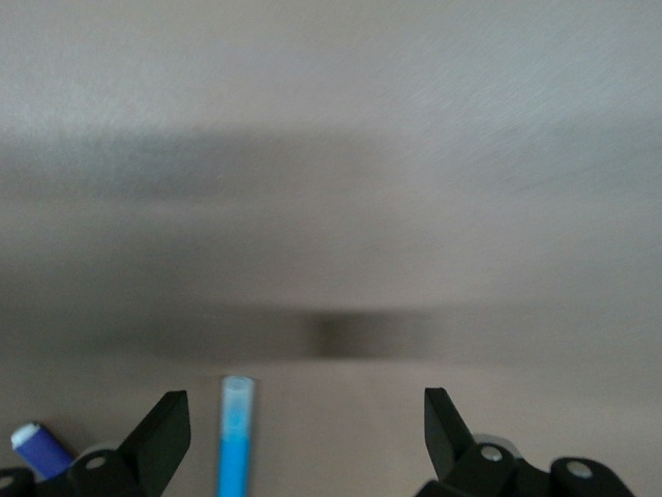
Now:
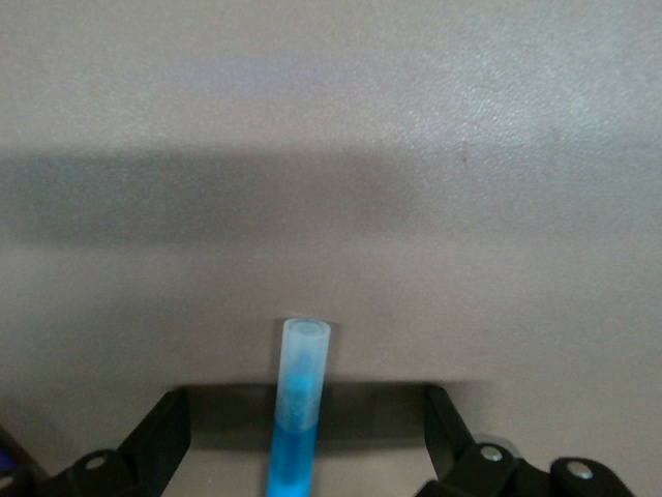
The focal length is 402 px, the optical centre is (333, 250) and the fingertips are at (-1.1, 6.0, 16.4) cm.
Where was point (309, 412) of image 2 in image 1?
[241, 433]
